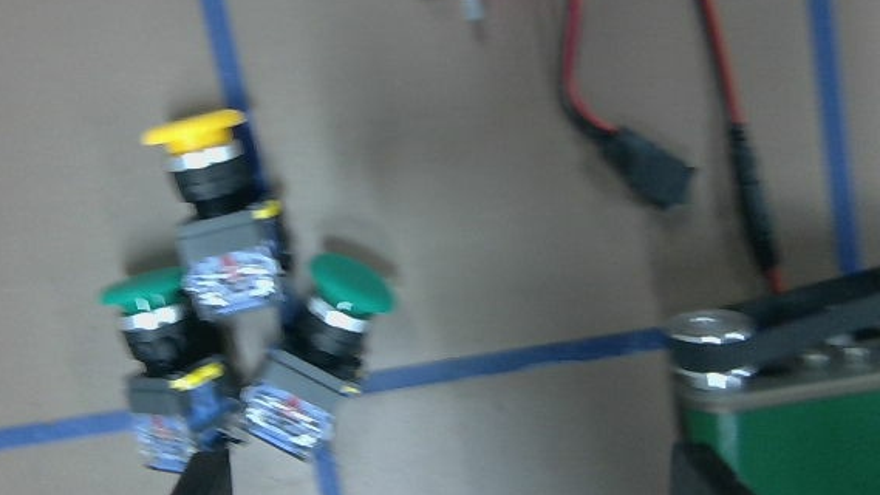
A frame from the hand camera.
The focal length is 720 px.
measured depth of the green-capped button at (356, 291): 28 centimetres.
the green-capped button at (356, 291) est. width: 4 centimetres.
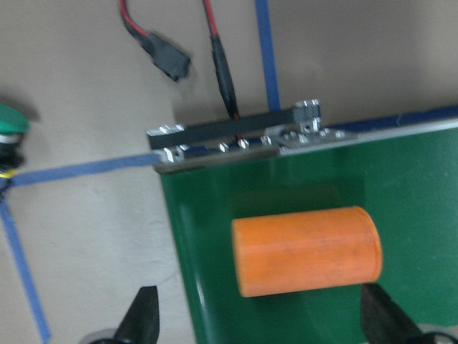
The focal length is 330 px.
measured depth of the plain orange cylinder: 20 centimetres.
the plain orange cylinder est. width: 5 centimetres.
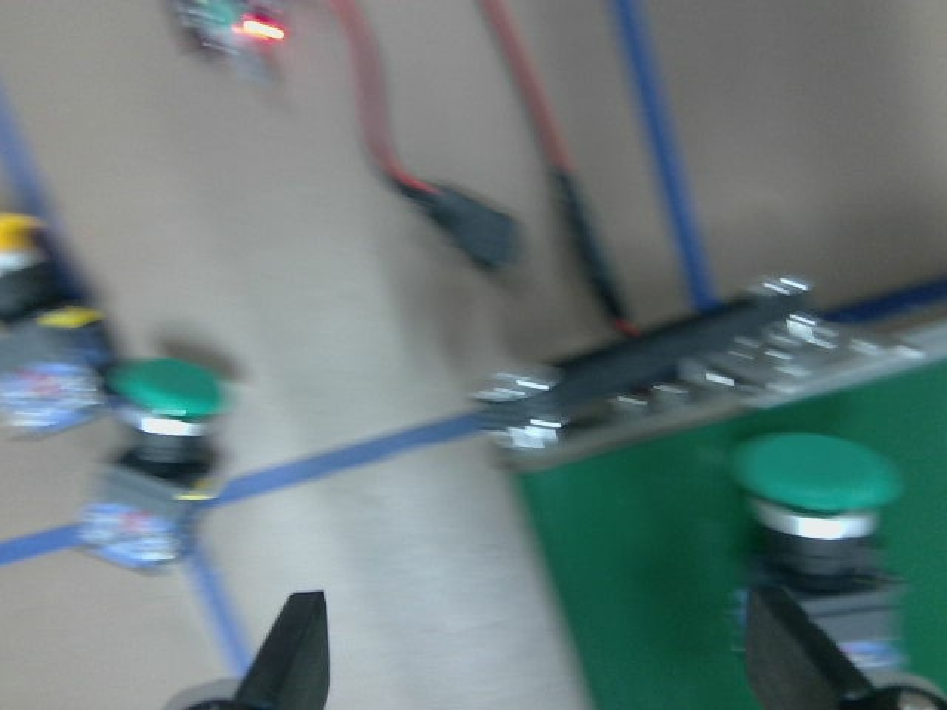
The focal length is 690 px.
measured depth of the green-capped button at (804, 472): 21 centimetres.
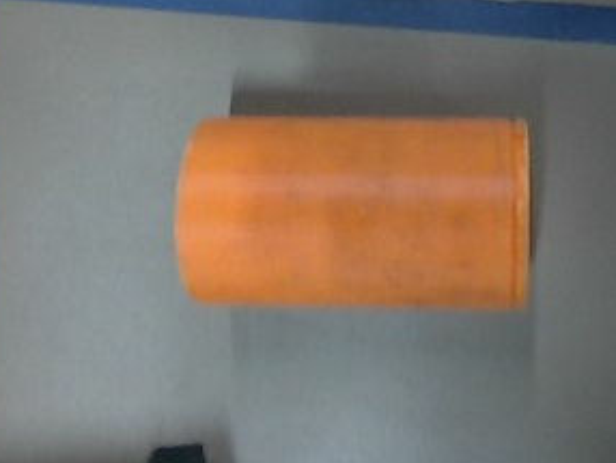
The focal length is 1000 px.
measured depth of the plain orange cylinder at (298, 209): 23 centimetres.
